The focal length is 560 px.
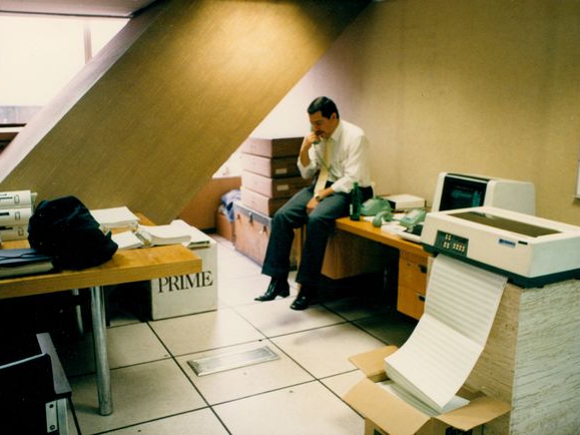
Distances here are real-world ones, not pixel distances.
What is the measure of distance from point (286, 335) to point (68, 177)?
5.65 ft

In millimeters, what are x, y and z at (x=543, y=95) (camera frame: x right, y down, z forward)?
(1464, -703, 3242)

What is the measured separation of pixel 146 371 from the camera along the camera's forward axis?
3.15 meters

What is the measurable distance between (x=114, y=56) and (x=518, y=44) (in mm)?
2529

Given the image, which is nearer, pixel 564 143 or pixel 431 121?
pixel 564 143

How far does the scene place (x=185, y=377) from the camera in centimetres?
308

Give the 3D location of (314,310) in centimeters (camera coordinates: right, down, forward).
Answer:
(17, 68, 407)

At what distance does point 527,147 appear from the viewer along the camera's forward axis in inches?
133

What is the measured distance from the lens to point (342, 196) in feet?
12.9

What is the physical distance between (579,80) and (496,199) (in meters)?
0.78

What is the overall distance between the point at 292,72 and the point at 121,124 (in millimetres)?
1297

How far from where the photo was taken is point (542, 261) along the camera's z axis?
7.33 ft

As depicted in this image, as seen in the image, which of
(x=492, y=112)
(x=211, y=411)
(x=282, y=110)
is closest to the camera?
(x=211, y=411)

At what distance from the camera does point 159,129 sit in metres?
3.73

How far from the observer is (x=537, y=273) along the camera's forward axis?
2223mm

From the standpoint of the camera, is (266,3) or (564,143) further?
(266,3)

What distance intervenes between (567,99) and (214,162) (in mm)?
2270

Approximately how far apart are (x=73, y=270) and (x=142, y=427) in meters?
0.82

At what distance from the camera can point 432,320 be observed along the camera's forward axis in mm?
2586

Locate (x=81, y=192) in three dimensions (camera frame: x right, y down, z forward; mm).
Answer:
(-1350, -159, 3594)

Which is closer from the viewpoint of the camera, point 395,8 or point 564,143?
point 564,143

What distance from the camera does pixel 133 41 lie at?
11.6 ft

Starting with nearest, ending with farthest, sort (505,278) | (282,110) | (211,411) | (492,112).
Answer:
(505,278)
(211,411)
(492,112)
(282,110)
